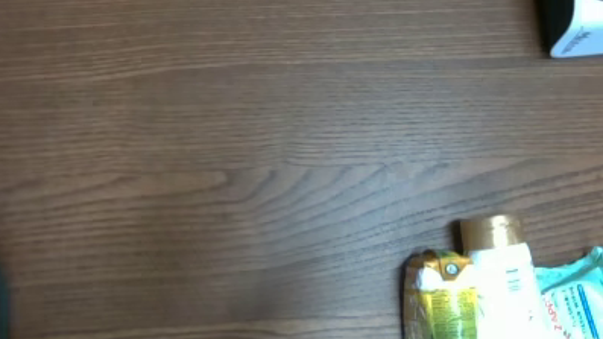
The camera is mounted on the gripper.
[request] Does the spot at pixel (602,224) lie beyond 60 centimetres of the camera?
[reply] No.
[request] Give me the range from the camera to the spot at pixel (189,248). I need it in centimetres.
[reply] 40 centimetres.
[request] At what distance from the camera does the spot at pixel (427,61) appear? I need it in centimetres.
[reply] 43 centimetres.
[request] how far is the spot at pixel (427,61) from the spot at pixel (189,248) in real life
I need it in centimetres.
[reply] 26 centimetres.
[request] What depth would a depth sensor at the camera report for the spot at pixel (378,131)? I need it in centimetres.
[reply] 42 centimetres.
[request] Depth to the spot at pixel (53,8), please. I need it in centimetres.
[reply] 43 centimetres.
